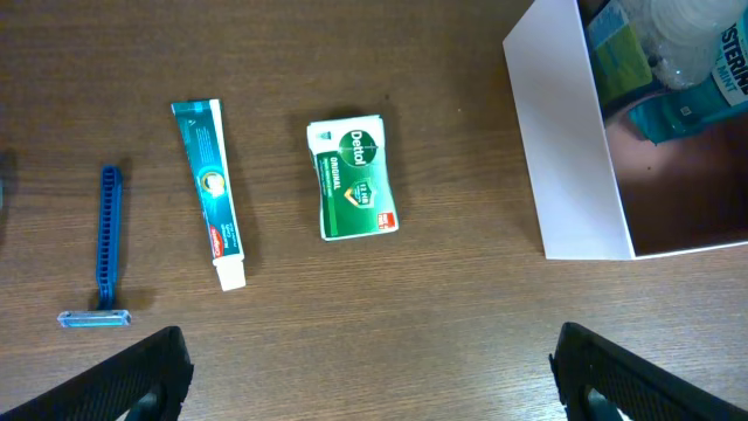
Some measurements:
Drawing a vertical divider line midway between the teal bottle near <673, 116> and the green-and-white Dettol pack, which side of it is the teal bottle near <673, 116> on, right or left?
right

Would a coin placed midway between the green-and-white Dettol pack and the teal bottle near <673, 116> be on the right of the teal bottle near <673, 116> in the photo?
no

